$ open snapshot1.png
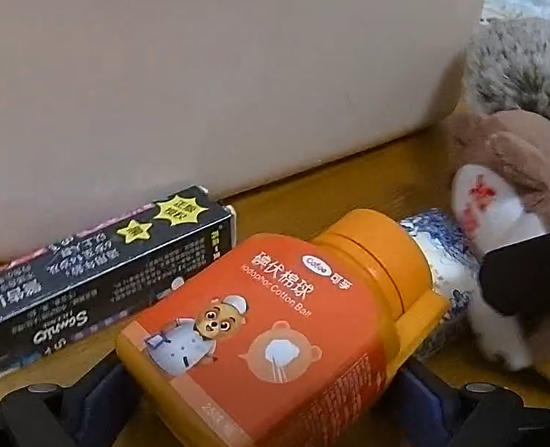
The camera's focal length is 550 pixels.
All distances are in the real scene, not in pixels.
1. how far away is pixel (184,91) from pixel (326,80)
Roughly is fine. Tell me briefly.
Looks like 6 cm.
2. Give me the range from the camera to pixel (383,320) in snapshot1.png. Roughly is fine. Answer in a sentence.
It's 12 cm away.
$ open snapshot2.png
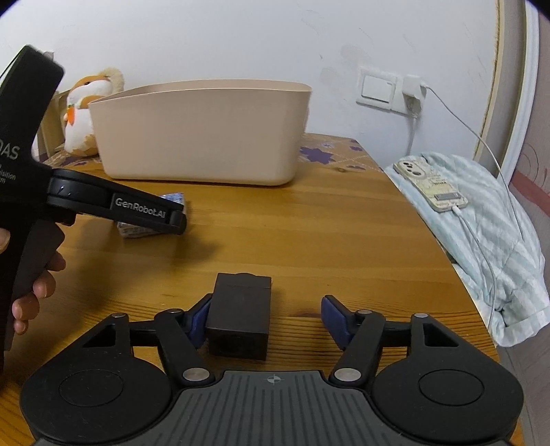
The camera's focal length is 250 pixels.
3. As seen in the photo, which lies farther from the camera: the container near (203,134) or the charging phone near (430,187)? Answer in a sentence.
The more distant is the charging phone.
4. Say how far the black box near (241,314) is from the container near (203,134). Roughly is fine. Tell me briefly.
Looks like 21 cm.
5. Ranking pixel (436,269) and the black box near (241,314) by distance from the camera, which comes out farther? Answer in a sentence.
I think pixel (436,269).
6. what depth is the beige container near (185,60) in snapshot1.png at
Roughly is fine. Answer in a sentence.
I'd say 17 cm.
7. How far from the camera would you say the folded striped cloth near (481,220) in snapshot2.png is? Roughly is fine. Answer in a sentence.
Its depth is about 30 cm.
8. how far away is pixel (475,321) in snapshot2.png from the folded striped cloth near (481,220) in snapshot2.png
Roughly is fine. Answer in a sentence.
That's roughly 23 cm.
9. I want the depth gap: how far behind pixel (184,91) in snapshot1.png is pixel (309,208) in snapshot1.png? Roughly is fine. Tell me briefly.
Looks like 6 cm.
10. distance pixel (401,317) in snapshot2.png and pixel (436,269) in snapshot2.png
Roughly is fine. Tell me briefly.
~8 cm
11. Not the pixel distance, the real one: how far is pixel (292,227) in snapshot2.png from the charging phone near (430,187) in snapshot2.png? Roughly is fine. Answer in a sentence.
I get 29 cm.
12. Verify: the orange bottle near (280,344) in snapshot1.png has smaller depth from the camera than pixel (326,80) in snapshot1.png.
Yes
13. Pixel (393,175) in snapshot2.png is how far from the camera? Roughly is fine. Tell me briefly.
42 cm.
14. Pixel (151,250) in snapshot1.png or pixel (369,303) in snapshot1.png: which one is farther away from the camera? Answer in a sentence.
The more distant is pixel (151,250) in snapshot1.png.
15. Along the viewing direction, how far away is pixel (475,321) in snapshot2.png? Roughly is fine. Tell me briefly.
Roughly 16 cm.
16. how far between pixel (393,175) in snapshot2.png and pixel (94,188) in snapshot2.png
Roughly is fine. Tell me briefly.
Somewhere around 45 cm.
